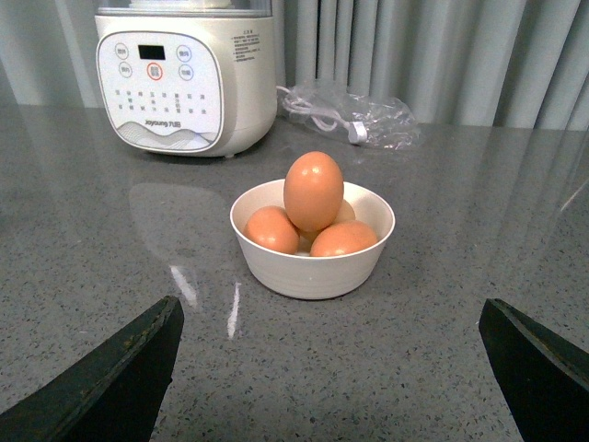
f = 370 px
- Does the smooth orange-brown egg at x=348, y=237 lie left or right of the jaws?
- Right.
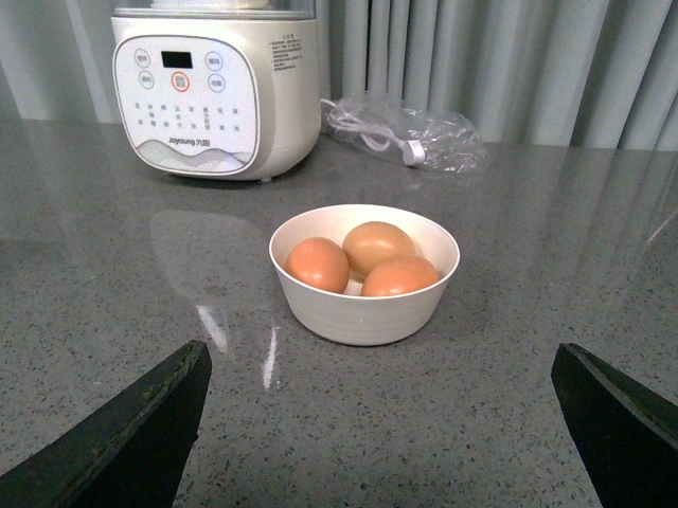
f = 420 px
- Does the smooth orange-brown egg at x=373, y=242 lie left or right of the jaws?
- Right.
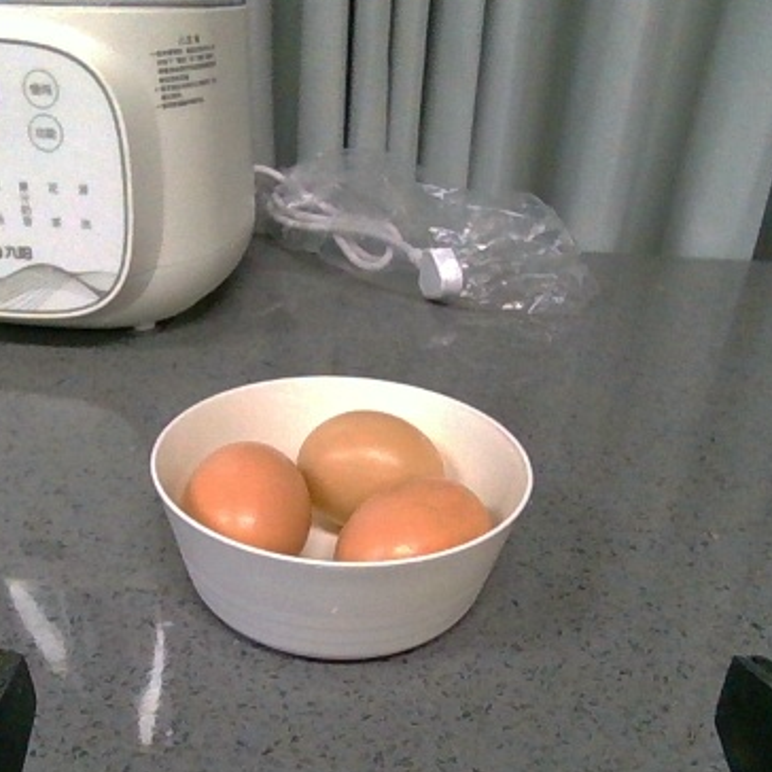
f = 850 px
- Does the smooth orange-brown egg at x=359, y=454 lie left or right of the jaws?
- Right.
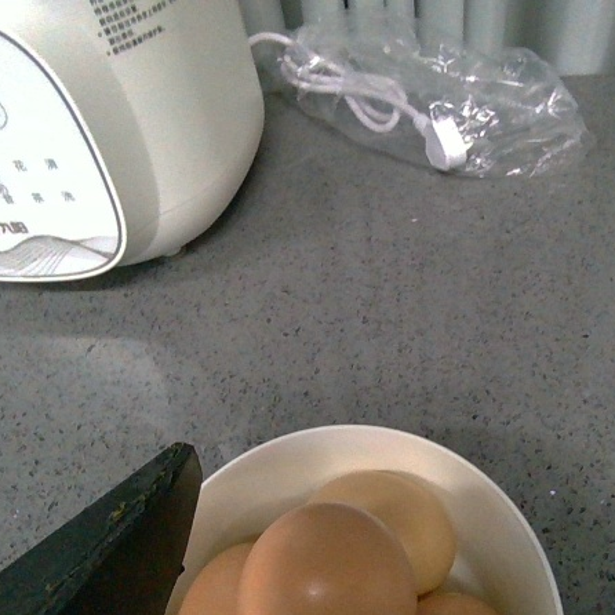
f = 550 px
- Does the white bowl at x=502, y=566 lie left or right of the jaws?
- Right.
